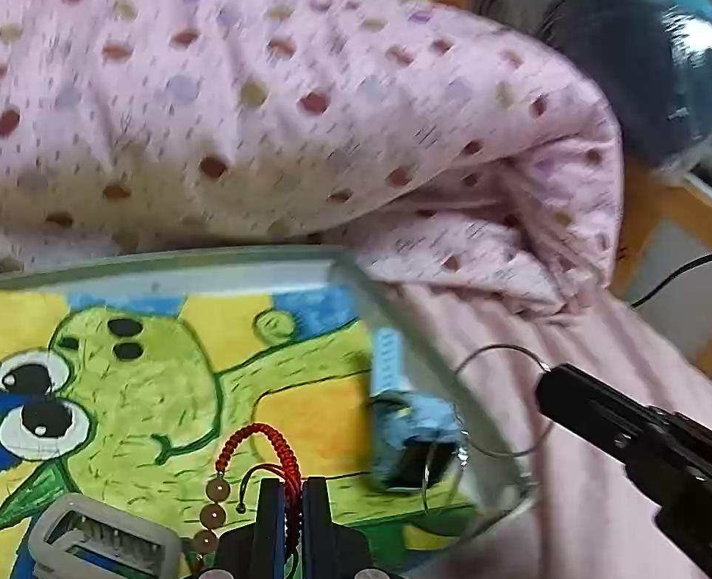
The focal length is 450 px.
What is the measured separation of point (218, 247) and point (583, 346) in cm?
35.6

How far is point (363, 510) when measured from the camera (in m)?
0.217

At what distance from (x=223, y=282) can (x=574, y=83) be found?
35.7cm

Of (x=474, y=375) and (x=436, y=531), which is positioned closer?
(x=436, y=531)

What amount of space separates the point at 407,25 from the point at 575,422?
315 millimetres

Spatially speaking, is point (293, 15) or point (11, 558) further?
point (293, 15)

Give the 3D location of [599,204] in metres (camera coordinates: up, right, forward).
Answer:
(0.099, 0.255, 0.419)

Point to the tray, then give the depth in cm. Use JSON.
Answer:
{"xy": [356, 278], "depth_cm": 36.4}

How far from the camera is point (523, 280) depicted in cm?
42.9

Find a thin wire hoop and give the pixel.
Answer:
[497,362]

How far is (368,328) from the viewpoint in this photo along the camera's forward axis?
35.0cm

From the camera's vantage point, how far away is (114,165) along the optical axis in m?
0.237

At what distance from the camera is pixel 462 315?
1.338 feet

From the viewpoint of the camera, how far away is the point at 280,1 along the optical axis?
0.290 m

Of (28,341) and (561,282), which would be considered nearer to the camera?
(28,341)

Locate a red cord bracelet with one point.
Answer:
(262,446)

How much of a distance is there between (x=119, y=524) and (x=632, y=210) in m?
0.629

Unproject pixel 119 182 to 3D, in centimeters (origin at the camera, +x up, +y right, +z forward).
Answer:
(7.2, -14.1, 24.7)

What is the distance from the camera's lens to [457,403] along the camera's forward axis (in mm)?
282

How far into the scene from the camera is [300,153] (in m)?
0.280
